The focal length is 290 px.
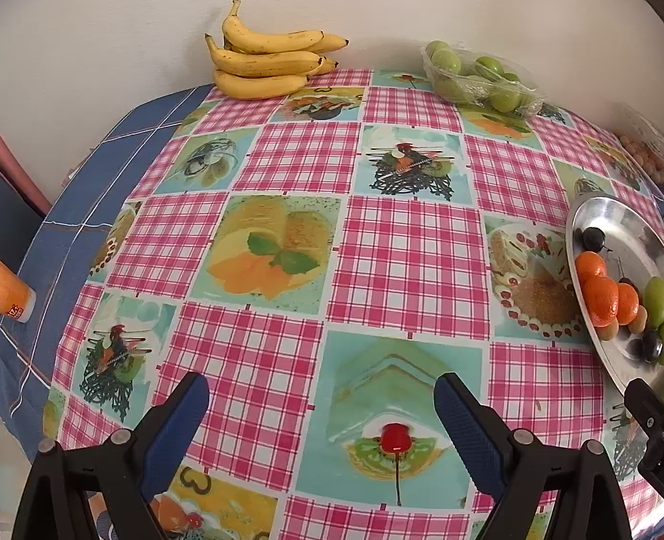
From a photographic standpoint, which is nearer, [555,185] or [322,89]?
[555,185]

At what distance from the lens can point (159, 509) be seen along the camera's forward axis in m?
0.136

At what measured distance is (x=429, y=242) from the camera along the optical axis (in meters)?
0.232

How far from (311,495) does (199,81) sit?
0.691m

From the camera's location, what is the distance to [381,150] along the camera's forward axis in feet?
0.971

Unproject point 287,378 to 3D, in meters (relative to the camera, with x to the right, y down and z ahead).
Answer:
(-0.030, 0.073, 0.187)

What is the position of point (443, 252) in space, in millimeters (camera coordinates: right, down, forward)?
(90, -16, 227)

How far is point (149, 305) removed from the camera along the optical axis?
0.748ft

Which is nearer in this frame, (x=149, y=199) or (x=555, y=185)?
(x=555, y=185)

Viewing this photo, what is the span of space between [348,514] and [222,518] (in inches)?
3.46

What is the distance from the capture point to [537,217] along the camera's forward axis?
23.6 cm

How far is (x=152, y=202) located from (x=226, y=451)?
287 mm

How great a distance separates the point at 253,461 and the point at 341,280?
0.145 metres

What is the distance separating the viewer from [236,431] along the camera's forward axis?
0.556 feet

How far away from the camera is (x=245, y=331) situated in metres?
0.208

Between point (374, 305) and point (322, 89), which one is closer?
point (374, 305)

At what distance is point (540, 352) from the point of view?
175 mm

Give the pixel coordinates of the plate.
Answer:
(631, 234)
